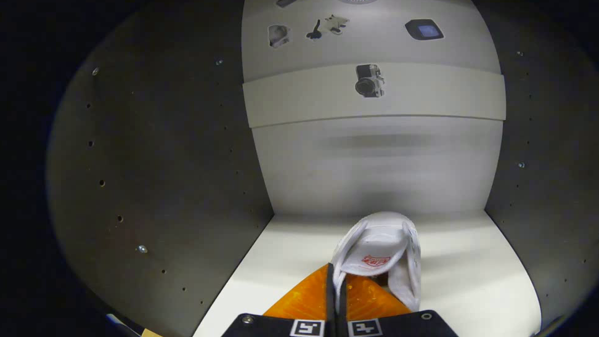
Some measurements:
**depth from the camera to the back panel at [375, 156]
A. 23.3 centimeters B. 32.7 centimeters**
A.

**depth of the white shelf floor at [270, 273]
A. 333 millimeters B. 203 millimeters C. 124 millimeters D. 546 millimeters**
B.

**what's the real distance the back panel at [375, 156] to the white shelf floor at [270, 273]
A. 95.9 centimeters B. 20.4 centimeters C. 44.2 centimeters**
B.

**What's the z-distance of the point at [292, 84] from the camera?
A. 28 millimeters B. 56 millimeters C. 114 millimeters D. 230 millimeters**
D.

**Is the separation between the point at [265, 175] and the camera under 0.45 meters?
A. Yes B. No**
A.

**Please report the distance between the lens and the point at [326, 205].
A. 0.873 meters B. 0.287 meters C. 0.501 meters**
B.

